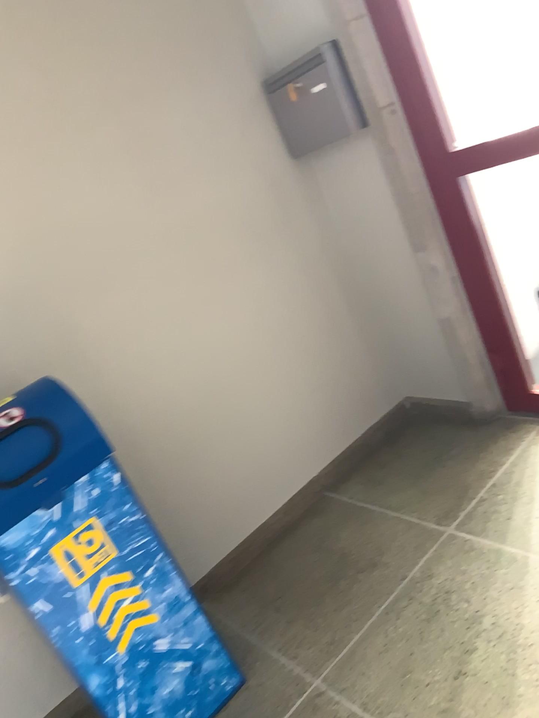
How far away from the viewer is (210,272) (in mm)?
2314

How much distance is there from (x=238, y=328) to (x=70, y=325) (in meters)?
0.67

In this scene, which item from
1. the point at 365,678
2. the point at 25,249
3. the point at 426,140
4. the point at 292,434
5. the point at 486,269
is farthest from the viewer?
the point at 292,434

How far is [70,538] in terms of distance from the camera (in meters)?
1.51

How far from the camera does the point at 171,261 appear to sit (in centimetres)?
222

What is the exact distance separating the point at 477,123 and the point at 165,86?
2.20m

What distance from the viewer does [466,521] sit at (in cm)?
205

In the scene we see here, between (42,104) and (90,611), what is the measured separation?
156 cm

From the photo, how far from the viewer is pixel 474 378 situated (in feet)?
8.25

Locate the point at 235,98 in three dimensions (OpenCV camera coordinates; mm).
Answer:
(-136, -1021, 2367)

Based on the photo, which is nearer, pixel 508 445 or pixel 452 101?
pixel 508 445

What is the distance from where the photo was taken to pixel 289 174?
2531mm

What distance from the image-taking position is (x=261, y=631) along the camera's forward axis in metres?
1.99

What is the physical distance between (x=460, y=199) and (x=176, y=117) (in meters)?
1.08

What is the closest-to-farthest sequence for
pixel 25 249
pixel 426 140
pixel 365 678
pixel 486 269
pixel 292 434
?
pixel 365 678
pixel 25 249
pixel 426 140
pixel 486 269
pixel 292 434

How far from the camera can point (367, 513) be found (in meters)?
2.33

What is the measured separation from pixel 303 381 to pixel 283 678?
1177 millimetres

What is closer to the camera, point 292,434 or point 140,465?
point 140,465

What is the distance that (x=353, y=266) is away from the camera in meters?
2.70

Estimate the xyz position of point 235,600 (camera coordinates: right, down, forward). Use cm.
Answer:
(-13, 88, 218)

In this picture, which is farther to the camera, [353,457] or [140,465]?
[353,457]

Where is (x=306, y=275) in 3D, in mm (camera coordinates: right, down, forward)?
(153, -354, 2590)

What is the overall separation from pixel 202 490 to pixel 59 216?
112cm
